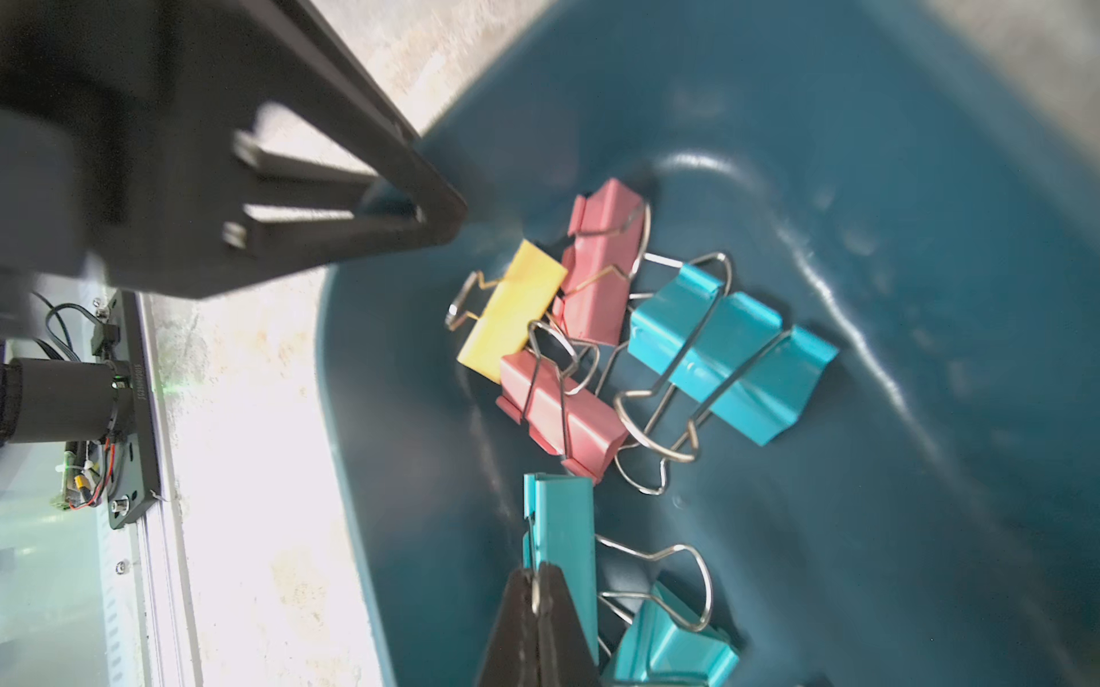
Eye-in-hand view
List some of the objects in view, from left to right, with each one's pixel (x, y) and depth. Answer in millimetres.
yellow binder clip: [532, 279]; 146 mm
pink binder clip: [564, 418]; 138 mm
pink binder clip: [610, 228]; 133 mm
teal binder clip: [666, 643]; 116 mm
teal binder clip: [733, 354]; 110 mm
dark blue plastic bin: [930, 516]; 103 mm

